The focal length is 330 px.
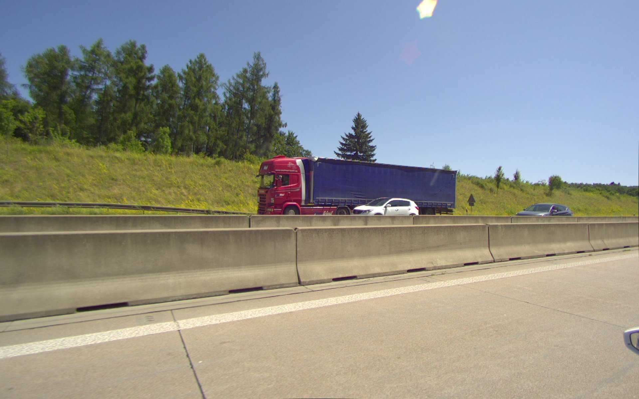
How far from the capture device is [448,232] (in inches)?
332

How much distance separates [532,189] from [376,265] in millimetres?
68473

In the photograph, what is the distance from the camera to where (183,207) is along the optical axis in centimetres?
2269

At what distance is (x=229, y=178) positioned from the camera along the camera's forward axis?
32006 millimetres

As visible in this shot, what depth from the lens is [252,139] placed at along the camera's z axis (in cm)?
7366

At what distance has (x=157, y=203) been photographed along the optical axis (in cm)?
2514

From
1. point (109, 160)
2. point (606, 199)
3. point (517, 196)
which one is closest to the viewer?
point (109, 160)

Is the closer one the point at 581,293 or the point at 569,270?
the point at 581,293

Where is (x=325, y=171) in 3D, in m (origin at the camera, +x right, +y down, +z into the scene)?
(0.21, -1.90, 21.00)

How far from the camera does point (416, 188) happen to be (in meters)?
25.0

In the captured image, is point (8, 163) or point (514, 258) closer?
point (514, 258)

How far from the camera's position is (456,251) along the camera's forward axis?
8546 millimetres

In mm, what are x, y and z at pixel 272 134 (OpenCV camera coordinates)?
(-9858, -13118, 65812)

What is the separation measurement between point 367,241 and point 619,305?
166 inches

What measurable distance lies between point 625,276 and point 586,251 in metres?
4.41

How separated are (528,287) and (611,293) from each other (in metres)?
1.36

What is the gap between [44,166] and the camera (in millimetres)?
25312

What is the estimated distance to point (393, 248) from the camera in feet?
24.4

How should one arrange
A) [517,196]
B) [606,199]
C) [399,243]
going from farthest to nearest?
[606,199] > [517,196] > [399,243]

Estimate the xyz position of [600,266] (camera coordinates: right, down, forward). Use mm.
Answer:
(7127, 1586, 8379)

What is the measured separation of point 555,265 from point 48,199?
28.5 metres

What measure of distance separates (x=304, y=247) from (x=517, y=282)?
4.22 meters
